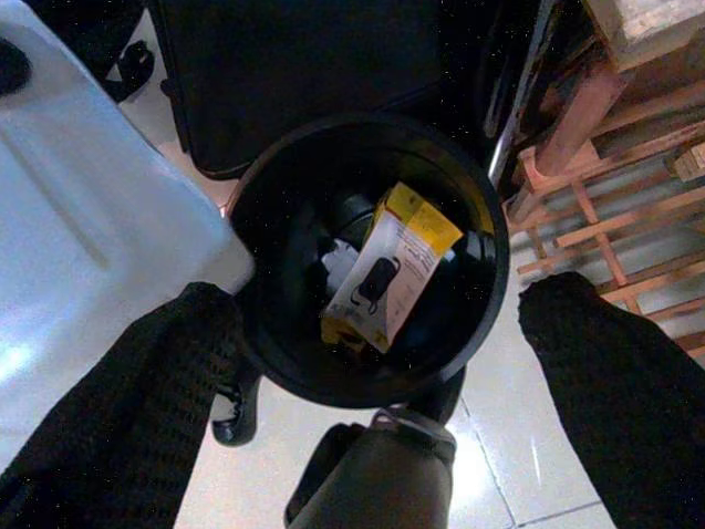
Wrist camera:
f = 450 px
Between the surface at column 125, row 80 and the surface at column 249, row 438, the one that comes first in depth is the surface at column 249, row 438.
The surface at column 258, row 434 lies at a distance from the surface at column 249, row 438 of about 0.5 in.
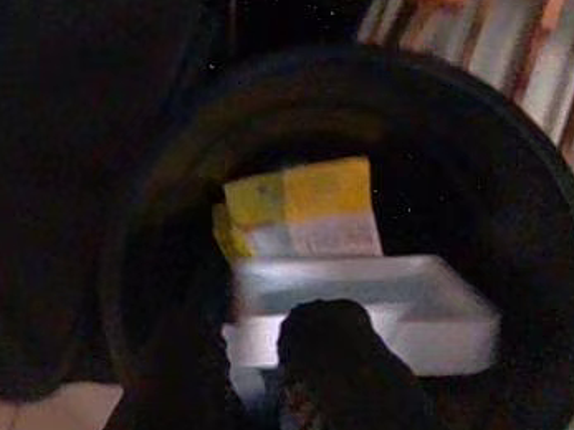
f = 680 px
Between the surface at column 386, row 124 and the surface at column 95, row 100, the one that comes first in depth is the surface at column 95, row 100.
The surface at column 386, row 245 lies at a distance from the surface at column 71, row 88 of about 9.7 in.
